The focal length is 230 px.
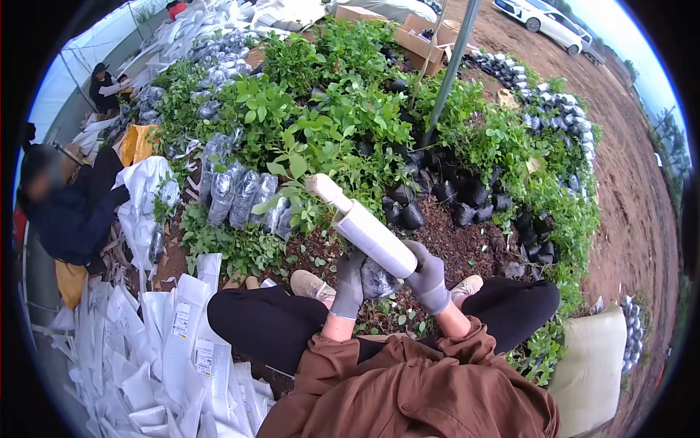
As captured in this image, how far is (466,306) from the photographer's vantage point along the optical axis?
650 millimetres

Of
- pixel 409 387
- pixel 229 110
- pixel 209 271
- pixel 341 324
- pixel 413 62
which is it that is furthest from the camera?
pixel 413 62

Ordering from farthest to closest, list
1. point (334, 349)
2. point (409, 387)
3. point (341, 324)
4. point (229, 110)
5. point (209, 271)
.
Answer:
point (229, 110)
point (209, 271)
point (341, 324)
point (334, 349)
point (409, 387)

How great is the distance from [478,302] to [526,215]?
64.1cm

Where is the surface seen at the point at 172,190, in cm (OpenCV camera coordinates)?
(-85.6, -16.8, 77.8)

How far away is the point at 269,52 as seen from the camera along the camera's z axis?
668mm

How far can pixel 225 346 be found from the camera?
54.5 cm

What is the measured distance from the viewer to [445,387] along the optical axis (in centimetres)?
20.1

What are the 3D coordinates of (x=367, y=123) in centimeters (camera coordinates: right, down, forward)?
(4.0, -36.1, 73.1)

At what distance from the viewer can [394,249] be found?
0.34 meters

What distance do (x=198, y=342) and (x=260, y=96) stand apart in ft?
2.58

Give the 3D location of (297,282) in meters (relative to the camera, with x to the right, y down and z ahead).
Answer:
(-0.196, 0.191, 0.721)

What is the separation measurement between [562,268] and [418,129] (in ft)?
3.13

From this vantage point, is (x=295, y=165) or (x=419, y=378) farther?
(x=295, y=165)

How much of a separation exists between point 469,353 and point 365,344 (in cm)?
26.4

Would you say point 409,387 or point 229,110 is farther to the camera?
point 229,110

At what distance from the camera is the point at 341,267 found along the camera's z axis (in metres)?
0.43

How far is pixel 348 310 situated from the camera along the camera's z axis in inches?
15.67

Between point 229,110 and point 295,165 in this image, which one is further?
point 229,110

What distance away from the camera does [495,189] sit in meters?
0.87

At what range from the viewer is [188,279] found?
58.0 centimetres

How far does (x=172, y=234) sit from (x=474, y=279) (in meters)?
1.31

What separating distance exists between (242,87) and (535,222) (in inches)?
52.53
